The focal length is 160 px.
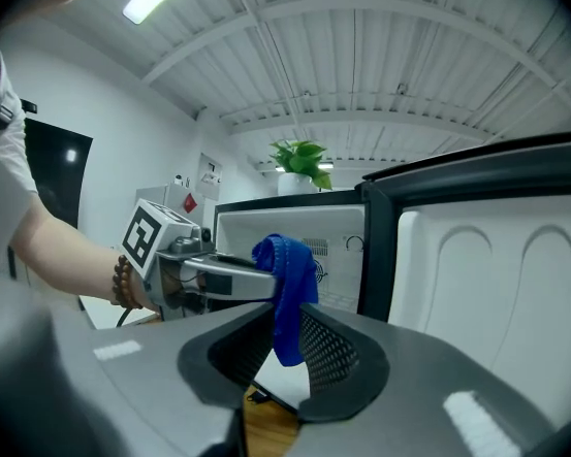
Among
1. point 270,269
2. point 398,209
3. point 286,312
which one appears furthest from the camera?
point 270,269

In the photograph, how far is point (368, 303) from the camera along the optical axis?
125 millimetres

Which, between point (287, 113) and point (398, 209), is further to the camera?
point (287, 113)

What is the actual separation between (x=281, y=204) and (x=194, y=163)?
2.223 metres

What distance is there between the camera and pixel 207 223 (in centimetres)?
218.3

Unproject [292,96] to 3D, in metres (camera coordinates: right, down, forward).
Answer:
(0.089, -1.742, 1.689)

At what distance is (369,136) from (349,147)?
0.494 meters

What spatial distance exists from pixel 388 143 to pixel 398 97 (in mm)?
1168

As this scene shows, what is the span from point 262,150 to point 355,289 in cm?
350.7

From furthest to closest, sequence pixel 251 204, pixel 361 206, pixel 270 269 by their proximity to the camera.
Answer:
pixel 251 204
pixel 361 206
pixel 270 269

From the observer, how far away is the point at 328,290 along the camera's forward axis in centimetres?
41.4

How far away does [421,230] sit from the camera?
9.5 cm

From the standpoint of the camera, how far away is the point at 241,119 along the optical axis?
224.9cm

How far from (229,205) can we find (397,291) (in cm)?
37.0

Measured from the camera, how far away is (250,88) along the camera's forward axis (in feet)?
5.214

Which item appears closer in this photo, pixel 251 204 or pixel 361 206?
pixel 361 206

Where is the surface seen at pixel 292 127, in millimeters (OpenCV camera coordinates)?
(107, -1560, 2154)

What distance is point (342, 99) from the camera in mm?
1638

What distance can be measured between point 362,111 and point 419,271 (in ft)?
8.415

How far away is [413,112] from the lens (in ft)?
4.926

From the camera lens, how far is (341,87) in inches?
56.38

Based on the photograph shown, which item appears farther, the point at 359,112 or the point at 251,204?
the point at 359,112

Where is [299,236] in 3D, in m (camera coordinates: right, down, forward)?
(0.046, 0.026, 0.492)
